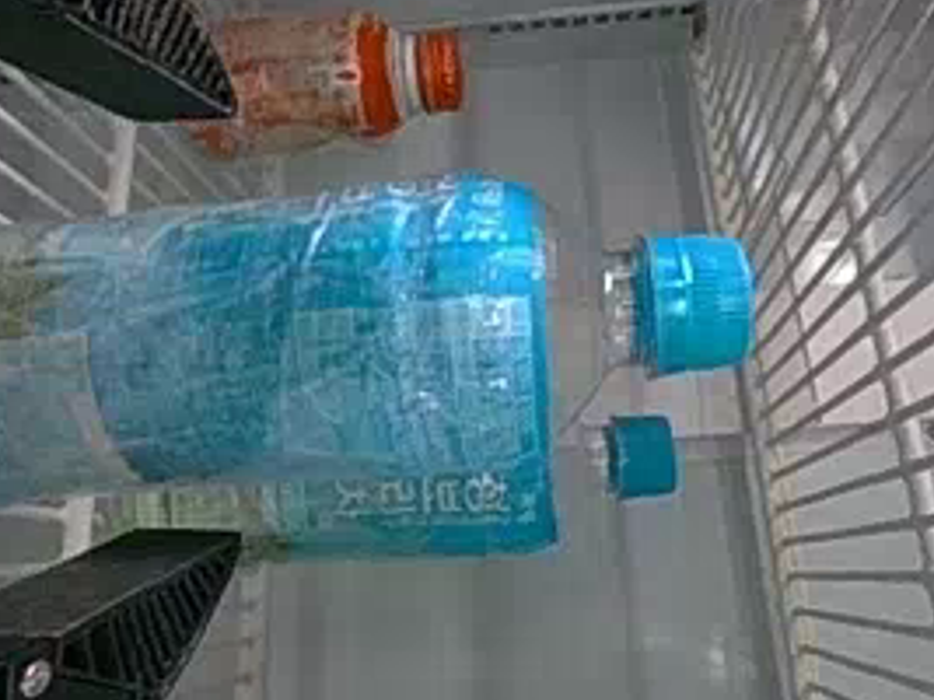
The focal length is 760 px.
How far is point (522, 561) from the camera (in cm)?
42.4
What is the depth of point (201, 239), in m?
0.15
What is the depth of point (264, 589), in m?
0.41
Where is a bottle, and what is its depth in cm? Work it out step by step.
Pixel: (334, 78)
Opposite edges: (324, 20), (328, 142)
Apparent size = √((328 - 324)² + (142 - 20)²) = 122 px
Physical size ≈ 5.3 cm
Depth = focal length · physical size / apparent size = 760 · 5.3 / 122 = 33.0 cm
